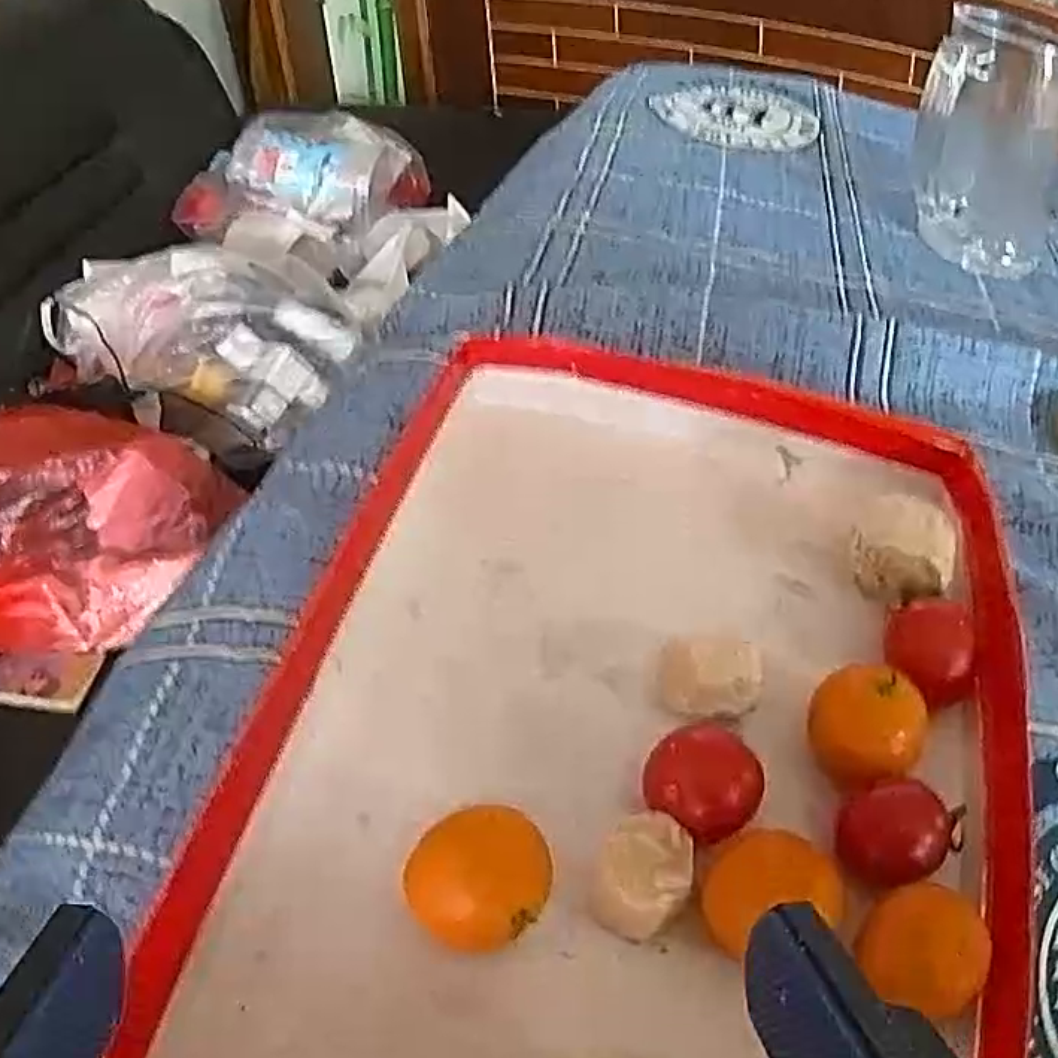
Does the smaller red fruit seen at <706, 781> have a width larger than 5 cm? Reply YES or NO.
NO.
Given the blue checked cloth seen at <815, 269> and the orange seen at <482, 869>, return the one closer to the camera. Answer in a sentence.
Of the two, the blue checked cloth seen at <815, 269> and the orange seen at <482, 869>, the one nearest the camera is the orange.
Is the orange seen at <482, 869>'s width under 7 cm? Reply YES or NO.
YES.
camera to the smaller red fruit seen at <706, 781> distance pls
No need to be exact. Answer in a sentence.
In this image, the depth of the smaller red fruit seen at <706, 781> is roughly 22 cm.
